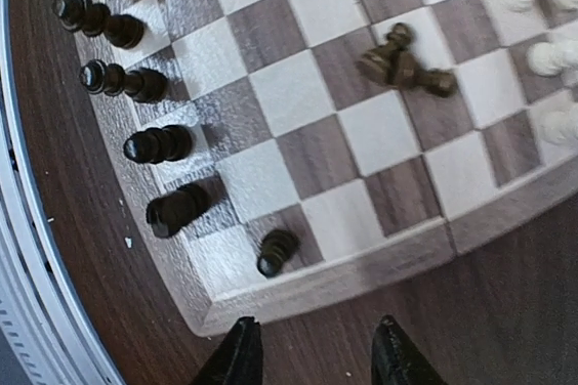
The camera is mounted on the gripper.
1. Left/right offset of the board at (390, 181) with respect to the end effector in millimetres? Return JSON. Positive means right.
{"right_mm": 34}
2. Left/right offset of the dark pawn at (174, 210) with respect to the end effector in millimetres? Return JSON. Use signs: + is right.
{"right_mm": -55}
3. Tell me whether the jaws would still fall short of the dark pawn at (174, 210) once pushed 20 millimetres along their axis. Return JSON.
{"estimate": true}
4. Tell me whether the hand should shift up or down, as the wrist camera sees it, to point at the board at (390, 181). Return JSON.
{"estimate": "up"}
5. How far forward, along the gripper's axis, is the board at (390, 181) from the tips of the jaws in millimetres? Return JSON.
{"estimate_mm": 69}
